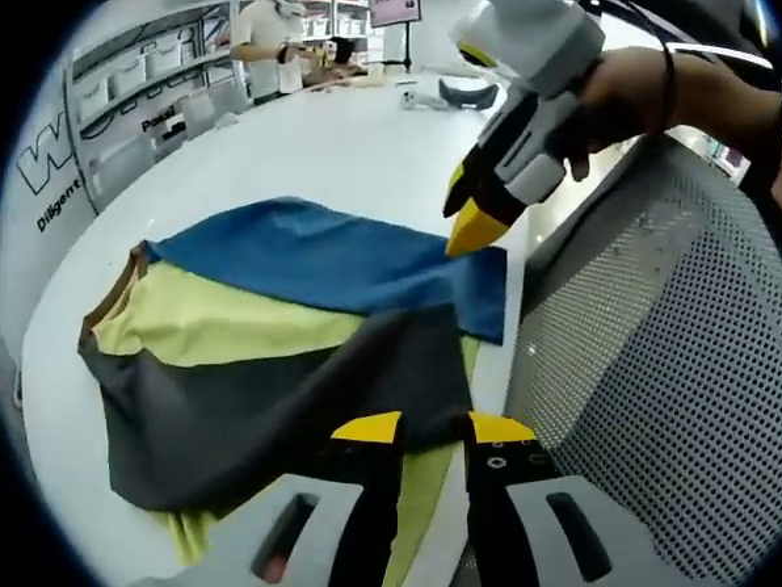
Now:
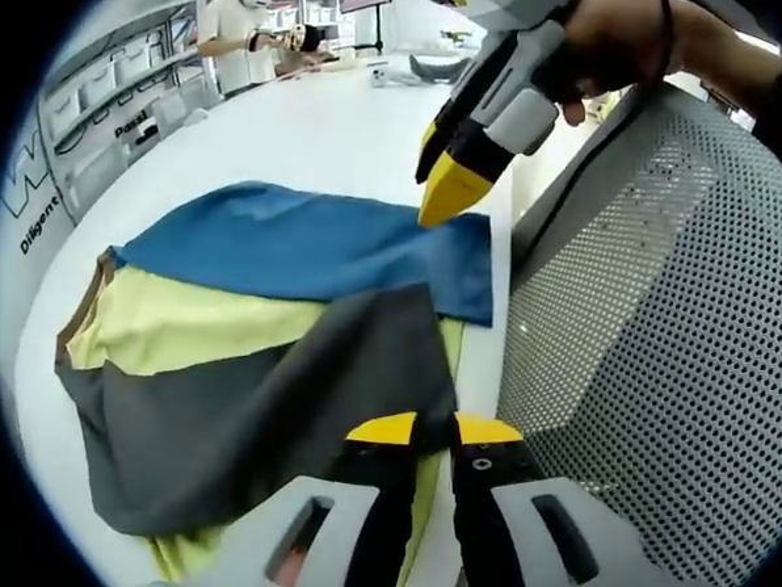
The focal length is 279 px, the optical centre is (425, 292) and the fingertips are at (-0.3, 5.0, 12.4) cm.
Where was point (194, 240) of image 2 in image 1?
[234, 247]
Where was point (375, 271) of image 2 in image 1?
[407, 290]
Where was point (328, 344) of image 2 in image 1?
[364, 351]
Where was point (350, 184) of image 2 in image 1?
[383, 207]
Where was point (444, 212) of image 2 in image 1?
[468, 246]
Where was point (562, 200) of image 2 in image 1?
[571, 236]
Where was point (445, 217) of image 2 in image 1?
[469, 250]
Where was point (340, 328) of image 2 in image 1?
[375, 339]
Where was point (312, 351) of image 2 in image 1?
[350, 356]
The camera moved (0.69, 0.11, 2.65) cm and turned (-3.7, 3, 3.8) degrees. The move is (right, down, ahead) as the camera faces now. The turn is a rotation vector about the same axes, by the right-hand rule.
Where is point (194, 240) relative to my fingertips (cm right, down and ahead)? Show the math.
Match in image 1: (234, 247)
Lens distortion: too large to triangulate
Estimated depth ≈ 18.7 cm
Right of the camera ≈ -21.1 cm
Down from the camera ≈ -4.7 cm
Offset = (right, down, depth) − fingertips = (-21.1, -4.7, 18.7) − (-0.3, 5.0, 12.4) = (-20.8, -9.7, 6.3) cm
Would the fingertips close on that exact spot? no
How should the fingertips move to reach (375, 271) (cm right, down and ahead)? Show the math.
Match in image 1: (407, 290)
Lens distortion: small
Without the rotation = (407, 290) rotated by (3.7, -3, -3.8) degrees = (392, 274)
Parallax in x = 392 − 375 = 17 px
Pixels from centre = 392 − 425 = -33 px
Depth = (focal length × move right − pixels from centre × move ahead) ÷ parallax = (279 × 0.69 − (-33) × 2.65) ÷ 17 = (192.51 − (-87.45)) ÷ 17 = 279.96 ÷ 17 = 16.5 cm
Right of the camera = (x − centre x) × depth ÷ focal length = (375 − 425) × 16.5 ÷ 279 = -3.0 cm
Down from the camera = (y − centre y) × depth ÷ focal length = (271 − 292) × 16.5 ÷ 279 = -1.2 cm
Offset = (right, down, depth) − fingertips = (-3.0, -1.2, 16.5) − (-0.3, 5.0, 12.4) = (-2.7, -6.2, 4.1) cm
Would the fingertips close on that exact spot? no
